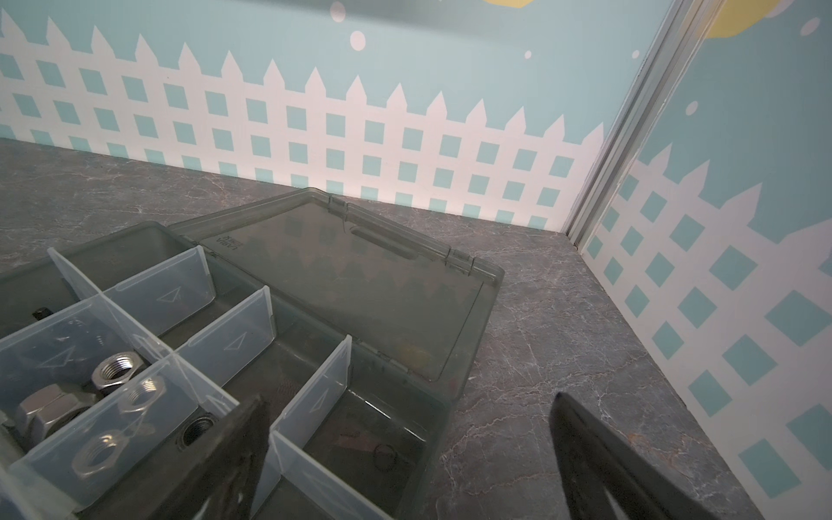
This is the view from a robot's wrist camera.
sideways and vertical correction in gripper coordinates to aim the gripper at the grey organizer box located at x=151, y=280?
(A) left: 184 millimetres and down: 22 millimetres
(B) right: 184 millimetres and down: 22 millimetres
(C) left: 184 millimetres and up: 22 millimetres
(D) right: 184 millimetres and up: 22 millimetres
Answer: (A)
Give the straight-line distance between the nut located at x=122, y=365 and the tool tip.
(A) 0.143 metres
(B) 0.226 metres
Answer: (B)
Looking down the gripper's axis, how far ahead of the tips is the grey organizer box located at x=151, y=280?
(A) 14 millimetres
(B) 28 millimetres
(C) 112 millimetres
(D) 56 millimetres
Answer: (C)
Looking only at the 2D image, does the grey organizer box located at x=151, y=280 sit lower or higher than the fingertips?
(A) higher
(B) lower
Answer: (A)
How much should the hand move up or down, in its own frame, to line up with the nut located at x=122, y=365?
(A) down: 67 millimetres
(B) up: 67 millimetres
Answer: (A)
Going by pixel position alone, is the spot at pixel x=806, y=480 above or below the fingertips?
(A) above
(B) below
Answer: (B)
